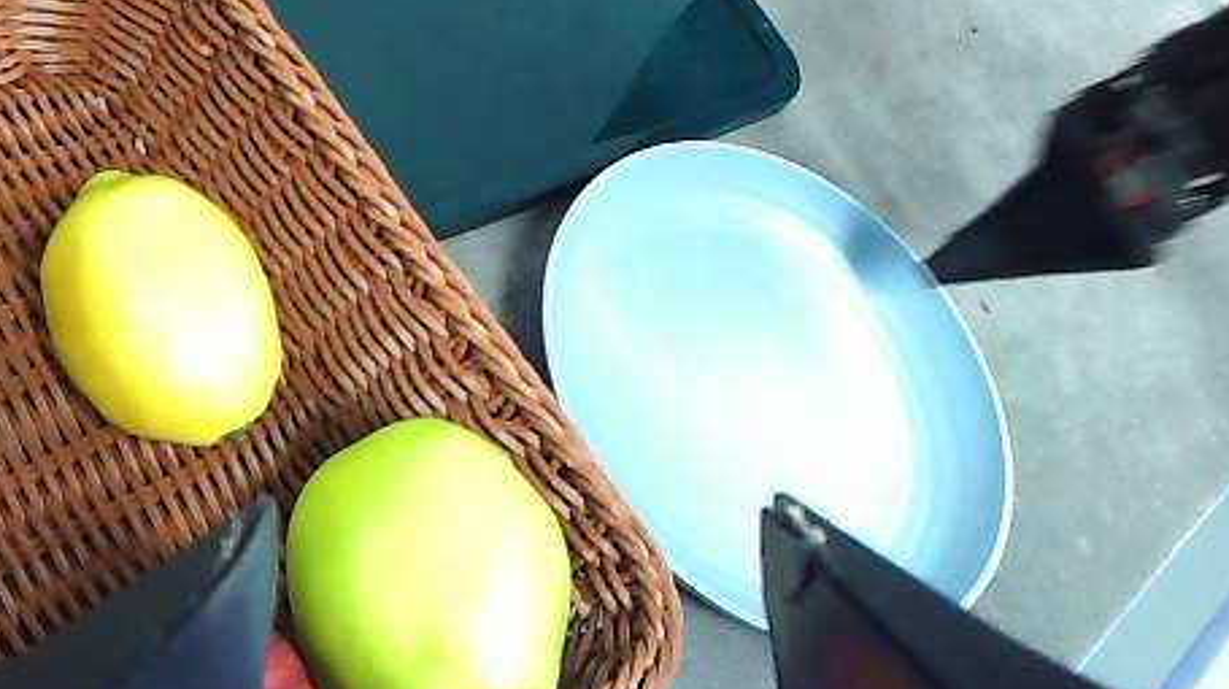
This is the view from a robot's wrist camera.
Q1. If I poke the left side of the lemon at (158, 303), as seen in the image, does it move closer to the green pear-like fruit at (428, 587)?
A1. Yes

Q2. If the green pear-like fruit at (428, 587) were spun around to face directly toward the lemon at (158, 303), which side of the picture would it be facing, right or left?
A2. Left

